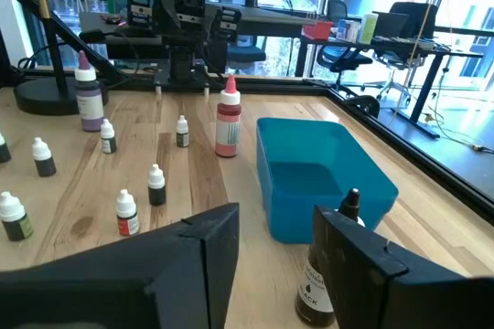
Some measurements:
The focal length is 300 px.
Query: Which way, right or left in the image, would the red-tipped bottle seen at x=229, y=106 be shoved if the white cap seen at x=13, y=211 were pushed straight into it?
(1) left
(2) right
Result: (2)
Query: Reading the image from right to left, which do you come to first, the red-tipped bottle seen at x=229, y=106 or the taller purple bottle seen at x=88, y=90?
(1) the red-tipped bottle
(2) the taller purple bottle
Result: (1)
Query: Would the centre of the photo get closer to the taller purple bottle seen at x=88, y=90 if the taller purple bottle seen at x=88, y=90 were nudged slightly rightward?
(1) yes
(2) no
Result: (1)
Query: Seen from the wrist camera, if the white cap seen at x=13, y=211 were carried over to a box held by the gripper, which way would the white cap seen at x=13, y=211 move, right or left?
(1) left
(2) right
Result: (2)
